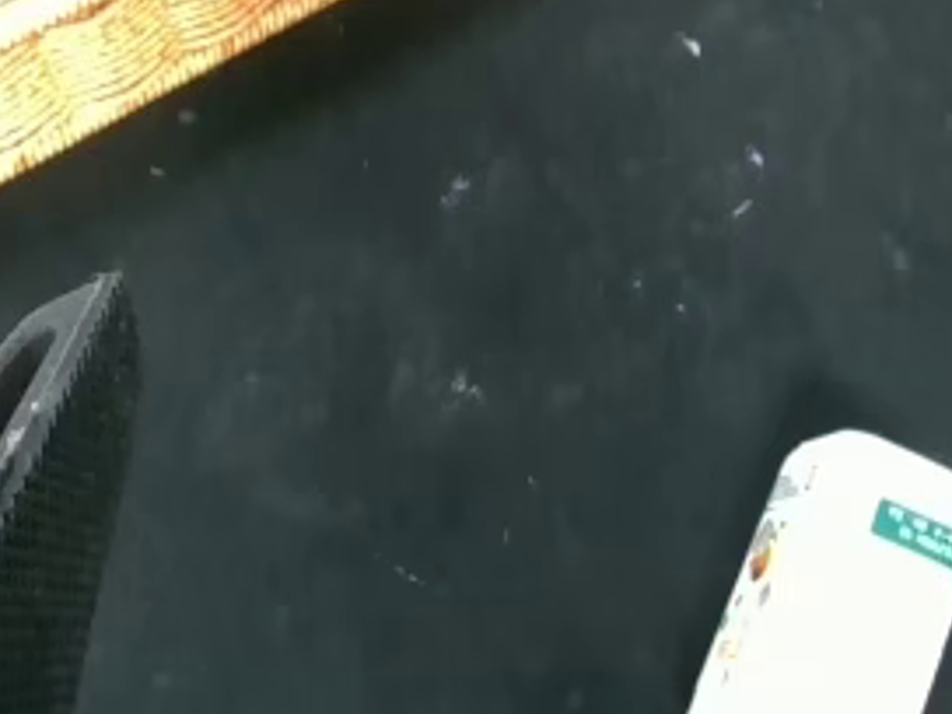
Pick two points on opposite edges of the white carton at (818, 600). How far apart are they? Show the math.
True size ~ 5.0 cm
Opposite edges: (740, 571), (939, 646)
Size in pixels = sqrt((939 - 740)**2 + (646 - 571)**2) = 213 px
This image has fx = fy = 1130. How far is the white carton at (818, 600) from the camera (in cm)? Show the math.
Distance = focal length * true size / size in pixels = 1130 * 5.0 / 213 = 26.5 cm
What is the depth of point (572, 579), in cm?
29.7
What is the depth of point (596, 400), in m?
0.306
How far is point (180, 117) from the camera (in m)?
0.316
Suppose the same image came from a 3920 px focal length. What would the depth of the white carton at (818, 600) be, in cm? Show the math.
Distance = focal length * true size / size in pixels = 3920 * 5.0 / 213 = 92.0 cm
